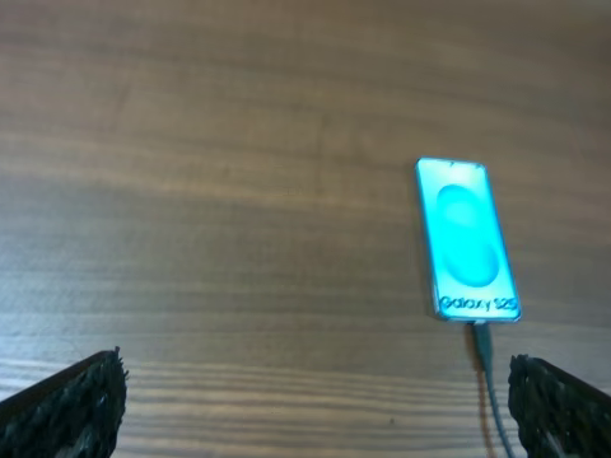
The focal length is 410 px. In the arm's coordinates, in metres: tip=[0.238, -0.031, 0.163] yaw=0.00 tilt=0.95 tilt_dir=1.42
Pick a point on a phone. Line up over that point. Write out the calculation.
Phone: at (472, 280)
Where the gripper would land: (259, 417)
Gap right in the picture ≈ 0.157 m
Gap up in the picture ≈ 0.101 m
Picture right, in the arm's axes = (cos(yaw), sin(yaw)) = (cos(0.00), sin(0.00)) = (1.000, 0.000)
Picture up, in the arm's axes = (-sin(yaw), cos(yaw)) = (0.000, 1.000)
Move = gap right × picture right + gap up × picture up = 0.157 × (1.000, 0.000) + 0.101 × (0.000, 1.000) = (0.157, 0.101) m
New position = tip + move = (0.238, -0.031) + (0.157, 0.101) = (0.395, 0.070) m
Distance to move = √(0.157² + 0.101²) = 0.187 m
Lined up to begin with (within 0.02 m)? 0.187 ≥ 0.02, so no
